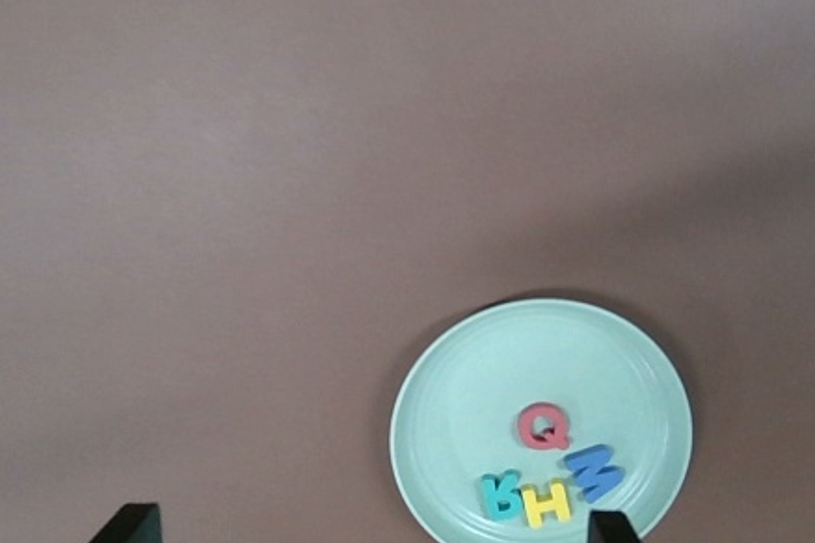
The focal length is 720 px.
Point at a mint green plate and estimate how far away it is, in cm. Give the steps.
Pixel: (568, 354)
Opposite edges: (407, 505), (670, 365)
Apparent size = √((670 − 407)² + (505 − 365)²) = 298 px
Actual size ≈ 20.0 cm
Depth = focal length × actual size ÷ apparent size = 720 × 20.0 ÷ 298 = 48.3 cm
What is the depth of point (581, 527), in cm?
51.3
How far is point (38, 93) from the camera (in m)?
0.464
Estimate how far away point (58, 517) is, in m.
0.530
